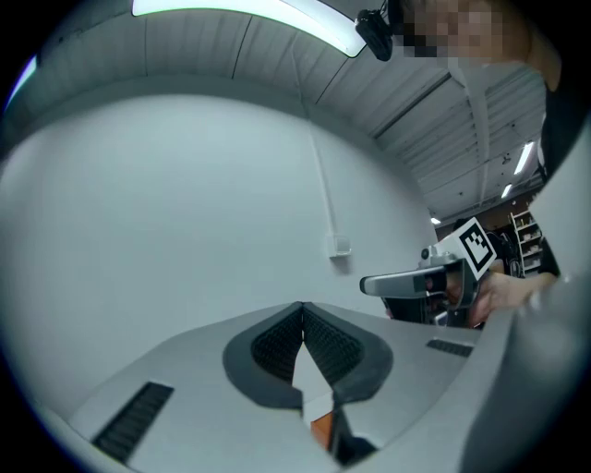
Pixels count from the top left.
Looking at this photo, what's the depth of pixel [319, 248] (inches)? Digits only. 20.5
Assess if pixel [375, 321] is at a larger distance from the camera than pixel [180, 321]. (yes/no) no
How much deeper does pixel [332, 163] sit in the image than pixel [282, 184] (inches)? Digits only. 7.5
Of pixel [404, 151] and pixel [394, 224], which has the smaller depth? pixel [394, 224]
